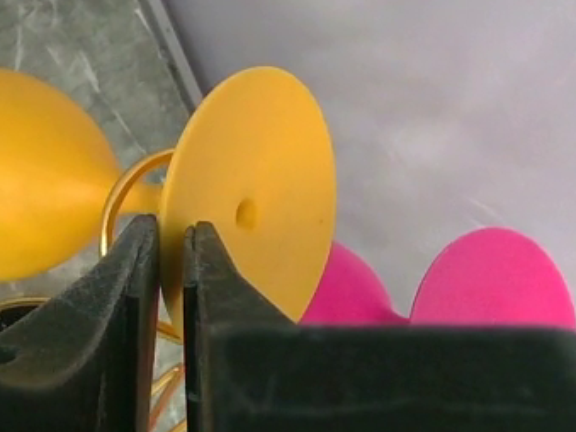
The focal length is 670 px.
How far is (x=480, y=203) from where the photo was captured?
15.29 inches

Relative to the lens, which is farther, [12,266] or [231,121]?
[12,266]

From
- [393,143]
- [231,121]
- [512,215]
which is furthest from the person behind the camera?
[393,143]

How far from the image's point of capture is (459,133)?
1.233ft

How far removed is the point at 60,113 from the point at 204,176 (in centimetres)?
8.0

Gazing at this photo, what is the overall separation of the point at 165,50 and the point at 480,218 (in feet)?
0.87

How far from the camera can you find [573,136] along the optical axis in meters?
0.33

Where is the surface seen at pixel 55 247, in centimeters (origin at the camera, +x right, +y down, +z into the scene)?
(-7.3, 1.0, 20.4)

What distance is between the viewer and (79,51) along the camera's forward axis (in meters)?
0.46

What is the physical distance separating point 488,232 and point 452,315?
3.1 cm

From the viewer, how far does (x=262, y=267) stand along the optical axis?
0.600 ft

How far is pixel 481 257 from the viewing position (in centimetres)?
22.5

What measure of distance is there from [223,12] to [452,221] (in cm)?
22.6

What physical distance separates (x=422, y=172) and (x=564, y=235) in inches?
3.46

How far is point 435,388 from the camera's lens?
1.37 inches

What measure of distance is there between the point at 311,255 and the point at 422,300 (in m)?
0.04

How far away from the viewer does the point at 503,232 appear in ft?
0.76

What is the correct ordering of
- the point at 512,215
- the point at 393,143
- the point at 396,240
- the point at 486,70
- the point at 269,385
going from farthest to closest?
the point at 396,240 → the point at 393,143 → the point at 512,215 → the point at 486,70 → the point at 269,385

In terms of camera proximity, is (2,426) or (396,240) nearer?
(2,426)

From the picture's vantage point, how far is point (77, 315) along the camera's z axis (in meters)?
0.09

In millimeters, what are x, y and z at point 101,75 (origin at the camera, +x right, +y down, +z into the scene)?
(-135, -102, 467)

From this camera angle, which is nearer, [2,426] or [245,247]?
[2,426]

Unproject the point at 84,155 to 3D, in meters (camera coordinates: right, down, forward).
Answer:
(-0.065, -0.019, 0.208)
